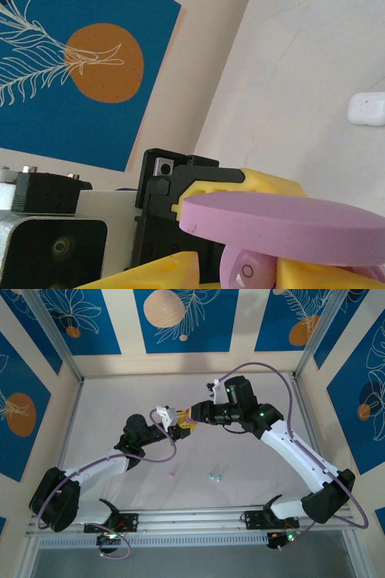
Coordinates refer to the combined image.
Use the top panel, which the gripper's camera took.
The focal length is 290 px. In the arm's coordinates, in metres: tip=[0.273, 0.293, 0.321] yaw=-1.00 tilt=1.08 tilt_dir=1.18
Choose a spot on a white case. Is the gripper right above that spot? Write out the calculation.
White case: pixel (371, 108)
Where the gripper would land: (244, 265)
Error right in the picture ≈ -0.050 m, ignoring height (the point only appears right of the landing spot because of the viewpoint)
Error up in the picture ≈ 0.194 m
Picture right, in the arm's axes = (cos(yaw), sin(yaw)) = (cos(-1.00), sin(-1.00)) = (0.540, -0.841)
Picture up, in the arm's axes = (-sin(yaw), cos(yaw)) = (0.841, 0.540)
Move = error right * picture right + error up * picture up = -0.050 * (0.540, -0.841) + 0.194 * (0.841, 0.540) = (0.136, 0.147) m
New position = tip + move = (0.273, 0.293) + (0.136, 0.147) = (0.409, 0.440) m
Distance to move = sqrt(0.136^2 + 0.147^2) = 0.200 m
Lined up (within 0.02 m)? 0.200 >= 0.02, so no
